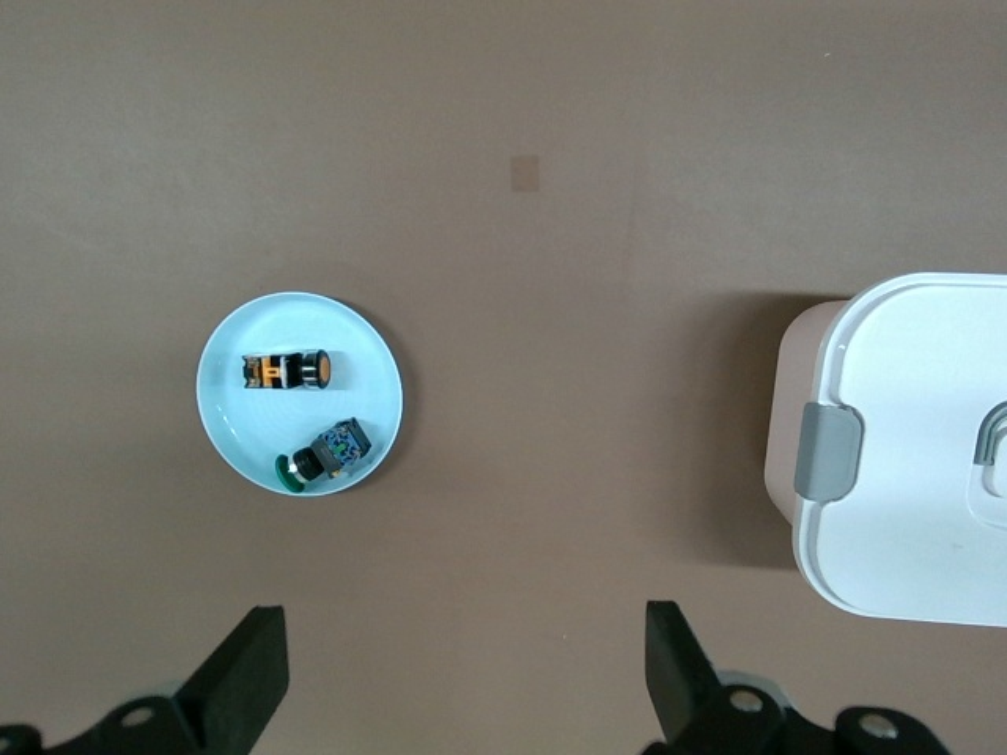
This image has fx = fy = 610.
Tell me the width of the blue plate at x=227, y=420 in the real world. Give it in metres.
0.188 m
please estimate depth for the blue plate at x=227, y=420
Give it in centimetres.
56.2 cm
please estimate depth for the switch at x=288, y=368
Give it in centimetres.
51.8 cm
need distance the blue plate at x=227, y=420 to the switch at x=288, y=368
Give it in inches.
3.8 in
